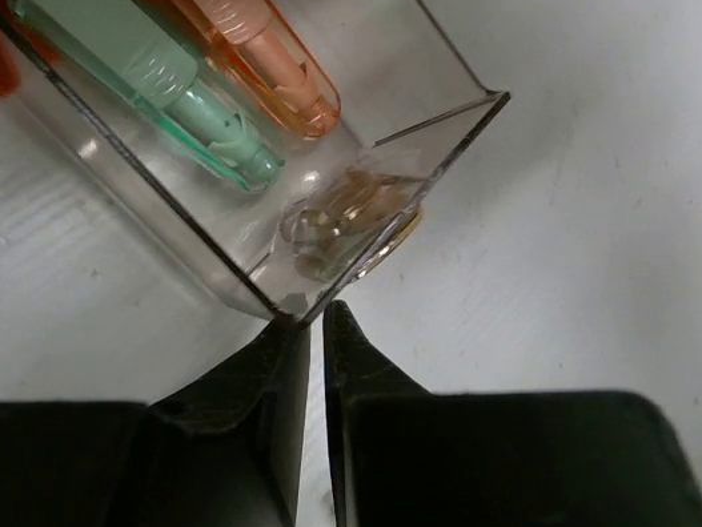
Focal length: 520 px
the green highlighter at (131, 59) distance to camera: 12.9 centimeters
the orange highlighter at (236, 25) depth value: 14.8 centimeters
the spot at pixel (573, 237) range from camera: 23.9 centimeters
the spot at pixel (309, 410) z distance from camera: 18.0 centimeters
